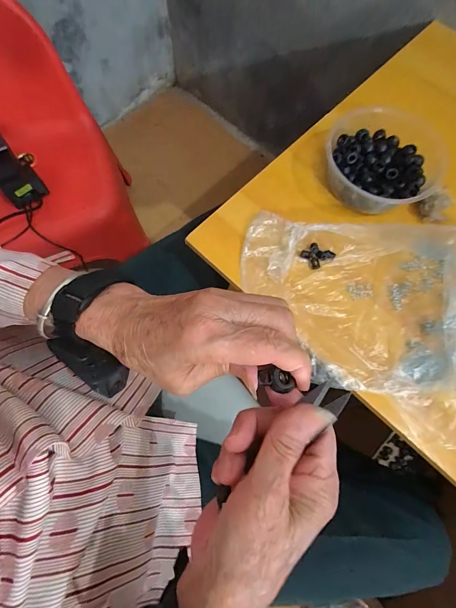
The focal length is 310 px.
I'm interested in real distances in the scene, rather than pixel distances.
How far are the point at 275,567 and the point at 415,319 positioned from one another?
0.31m

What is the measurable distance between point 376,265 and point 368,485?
11.29 inches

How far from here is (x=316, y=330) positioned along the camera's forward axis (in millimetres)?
365

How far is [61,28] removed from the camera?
2.617 ft

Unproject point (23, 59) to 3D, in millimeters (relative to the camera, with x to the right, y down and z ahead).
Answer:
(-380, -455, 566)

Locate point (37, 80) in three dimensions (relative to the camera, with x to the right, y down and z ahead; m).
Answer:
(-0.375, -0.440, 0.600)

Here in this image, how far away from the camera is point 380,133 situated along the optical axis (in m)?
0.42

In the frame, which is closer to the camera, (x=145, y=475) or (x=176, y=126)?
(x=145, y=475)

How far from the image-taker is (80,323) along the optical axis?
0.685ft

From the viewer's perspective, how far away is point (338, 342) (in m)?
0.36

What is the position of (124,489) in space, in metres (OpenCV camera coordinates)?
(-0.087, 0.157, 0.260)

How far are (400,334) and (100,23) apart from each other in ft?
3.61

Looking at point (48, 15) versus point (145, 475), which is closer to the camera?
point (145, 475)

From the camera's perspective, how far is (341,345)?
359 mm

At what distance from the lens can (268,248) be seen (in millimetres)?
394

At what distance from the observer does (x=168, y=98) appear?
3.736 feet

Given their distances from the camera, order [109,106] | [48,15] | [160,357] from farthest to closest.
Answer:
[109,106] → [48,15] → [160,357]

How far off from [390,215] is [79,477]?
44.9 centimetres

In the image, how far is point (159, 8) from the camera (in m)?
0.95

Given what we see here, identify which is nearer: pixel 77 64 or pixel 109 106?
pixel 77 64

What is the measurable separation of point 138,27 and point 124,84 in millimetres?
179

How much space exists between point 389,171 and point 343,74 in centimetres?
48.9

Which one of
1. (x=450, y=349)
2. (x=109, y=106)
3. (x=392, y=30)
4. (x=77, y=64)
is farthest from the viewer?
(x=109, y=106)
